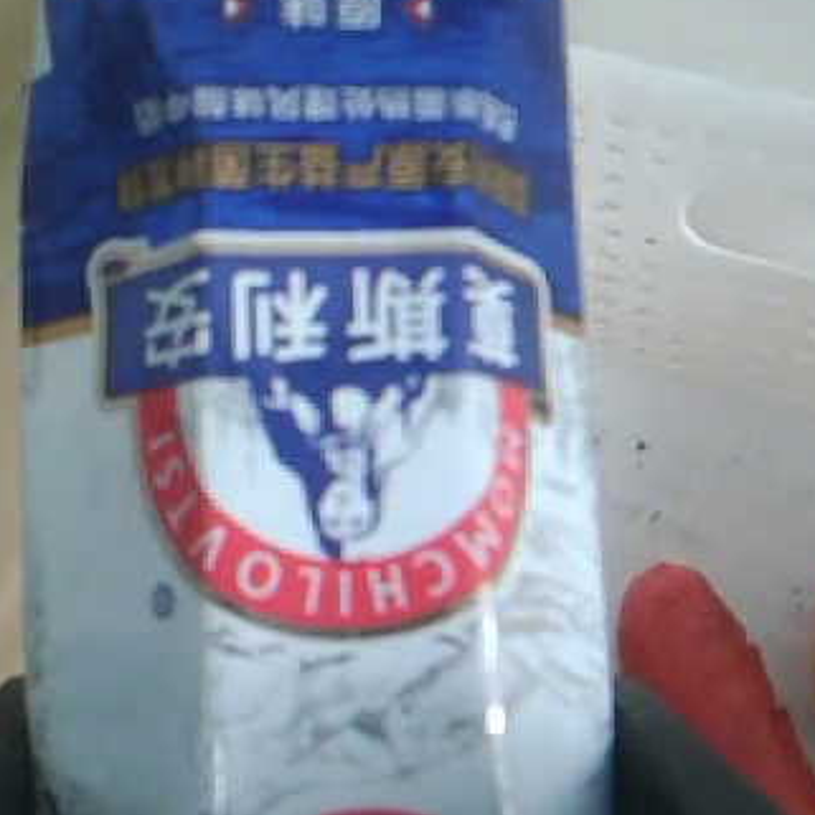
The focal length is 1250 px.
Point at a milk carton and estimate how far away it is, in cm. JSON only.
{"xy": [316, 620], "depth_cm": 9.0}
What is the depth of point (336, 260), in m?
0.094
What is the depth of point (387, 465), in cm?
9.2
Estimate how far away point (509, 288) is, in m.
0.100
